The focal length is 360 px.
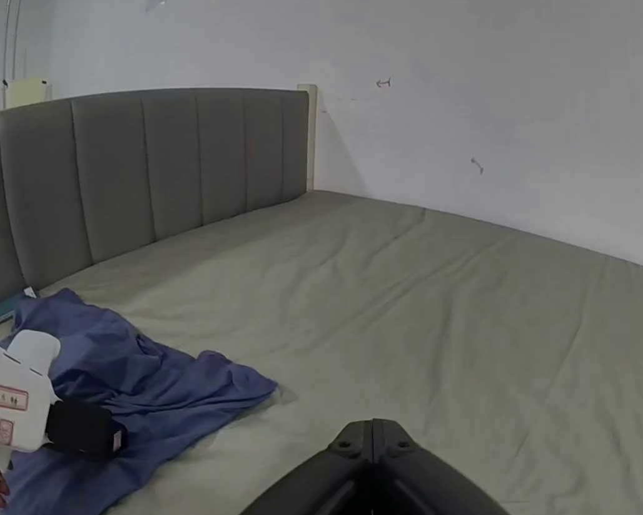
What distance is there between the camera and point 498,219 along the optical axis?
0.98m

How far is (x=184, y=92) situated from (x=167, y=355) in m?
0.65

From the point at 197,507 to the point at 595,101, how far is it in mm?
1156

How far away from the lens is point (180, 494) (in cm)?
24.8

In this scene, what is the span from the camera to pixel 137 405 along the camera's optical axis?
33.6 cm

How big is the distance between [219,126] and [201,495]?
2.798ft

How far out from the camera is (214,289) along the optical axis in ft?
1.92

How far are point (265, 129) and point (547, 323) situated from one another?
0.90 metres

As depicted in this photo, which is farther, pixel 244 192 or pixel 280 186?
pixel 280 186

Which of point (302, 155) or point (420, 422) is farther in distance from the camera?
point (302, 155)

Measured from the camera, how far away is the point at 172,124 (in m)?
0.77

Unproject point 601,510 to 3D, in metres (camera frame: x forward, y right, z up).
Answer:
(0.193, 0.244, -0.228)

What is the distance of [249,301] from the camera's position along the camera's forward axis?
0.55 m

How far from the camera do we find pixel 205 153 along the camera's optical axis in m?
0.87

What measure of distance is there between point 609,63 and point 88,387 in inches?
49.99

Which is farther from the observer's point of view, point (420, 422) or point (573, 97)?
point (573, 97)

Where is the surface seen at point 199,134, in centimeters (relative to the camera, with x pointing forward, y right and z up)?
(84.0, -31.1, 30.8)

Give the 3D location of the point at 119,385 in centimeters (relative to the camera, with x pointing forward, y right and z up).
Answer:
(35.5, -23.7, -14.1)

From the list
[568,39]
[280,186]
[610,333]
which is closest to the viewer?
[610,333]

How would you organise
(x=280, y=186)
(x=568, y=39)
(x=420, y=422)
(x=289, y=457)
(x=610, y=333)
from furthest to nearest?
(x=280, y=186), (x=568, y=39), (x=610, y=333), (x=420, y=422), (x=289, y=457)

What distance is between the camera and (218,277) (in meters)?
0.63

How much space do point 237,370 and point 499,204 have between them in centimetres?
90.5

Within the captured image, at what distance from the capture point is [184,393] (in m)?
0.35
